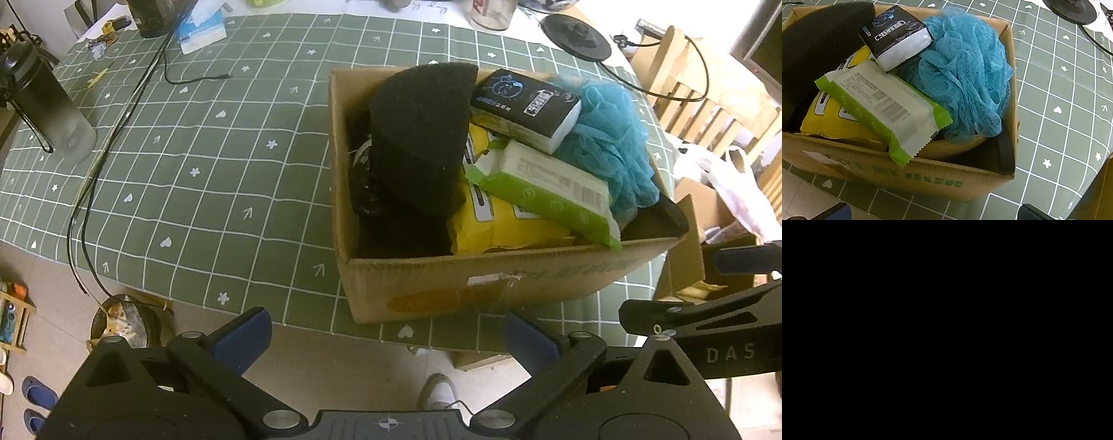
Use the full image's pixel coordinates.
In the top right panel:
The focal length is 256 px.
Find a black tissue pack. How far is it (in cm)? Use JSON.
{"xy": [898, 37], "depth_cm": 18.7}
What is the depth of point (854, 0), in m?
0.461
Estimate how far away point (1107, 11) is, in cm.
49.5
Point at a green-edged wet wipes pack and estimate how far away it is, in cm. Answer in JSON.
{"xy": [883, 104], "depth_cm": 18.6}
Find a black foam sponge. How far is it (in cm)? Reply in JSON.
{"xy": [816, 45], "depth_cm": 19.6}
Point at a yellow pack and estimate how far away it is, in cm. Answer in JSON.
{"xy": [829, 119], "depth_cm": 20.1}
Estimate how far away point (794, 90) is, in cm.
19.7
